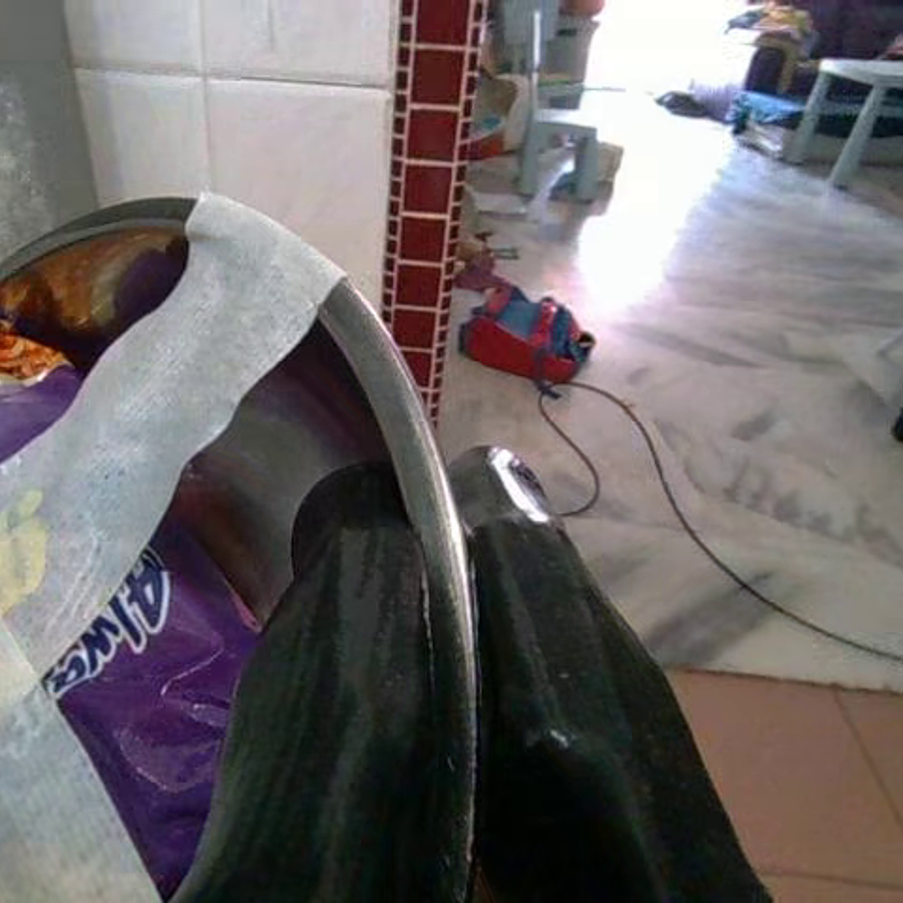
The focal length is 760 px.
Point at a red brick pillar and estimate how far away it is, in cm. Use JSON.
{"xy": [439, 29], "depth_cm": 67.0}
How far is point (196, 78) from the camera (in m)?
0.721
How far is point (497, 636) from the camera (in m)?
0.066
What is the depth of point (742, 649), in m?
1.034
